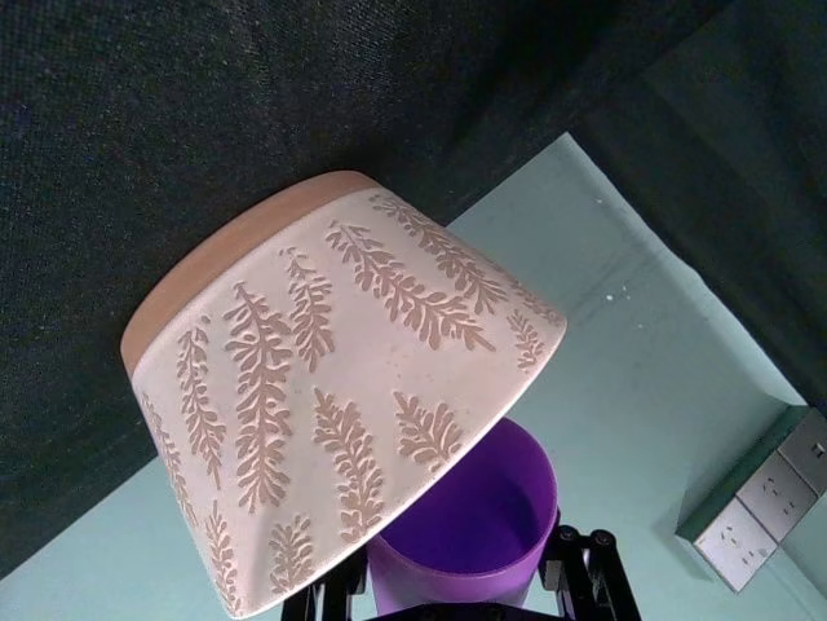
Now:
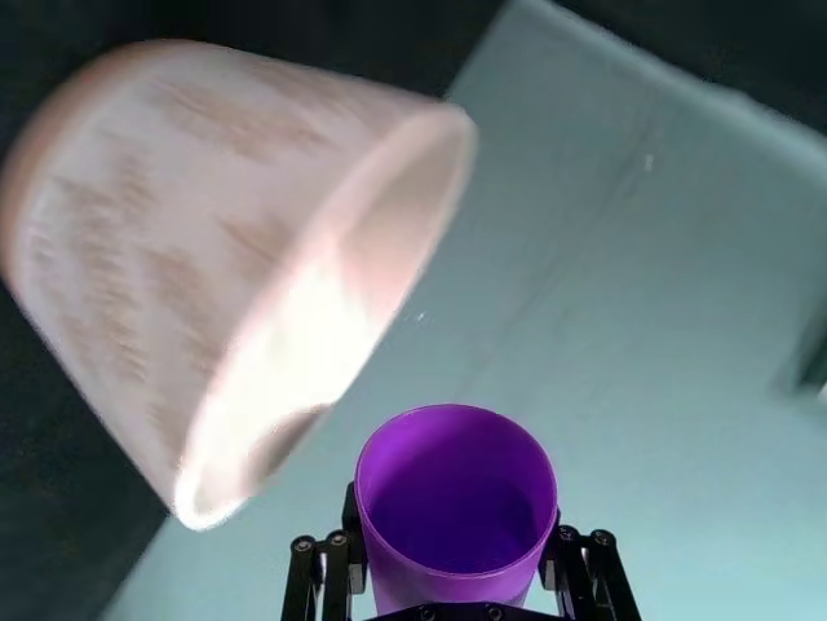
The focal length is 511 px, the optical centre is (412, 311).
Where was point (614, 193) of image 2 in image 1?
[571, 315]
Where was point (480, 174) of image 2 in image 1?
hidden
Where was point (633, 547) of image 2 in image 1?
out of view
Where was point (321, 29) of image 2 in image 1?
[429, 157]
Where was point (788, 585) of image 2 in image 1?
out of view
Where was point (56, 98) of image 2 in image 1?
[252, 205]
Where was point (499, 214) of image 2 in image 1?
hidden
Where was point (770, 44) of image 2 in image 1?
[729, 241]
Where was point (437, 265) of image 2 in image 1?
hidden
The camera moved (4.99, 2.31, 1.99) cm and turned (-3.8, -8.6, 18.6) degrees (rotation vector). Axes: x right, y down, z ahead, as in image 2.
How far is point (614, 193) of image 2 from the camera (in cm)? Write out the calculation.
Same point in image 1: (571, 315)
Lens distortion: small
Corrected for the turn = (571, 315) rotated by (3.8, 8.6, -18.6) degrees = (646, 214)
Parallax in x = 646 - 614 = 32 px
Pixels from centre = 646 - 412 = 234 px
Depth = (focal length * move right - pixels from centre * move ahead) / parallax = (511 * 4.99 - 234 * 1.99) / 32 = (2549.89 - 465.66) / 32 = 2084.23 / 32 = 65.1 cm
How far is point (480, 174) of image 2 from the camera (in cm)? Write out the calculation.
Same point in image 1: hidden, so can't triangulate
Depth by eye ≈ 68.1 cm
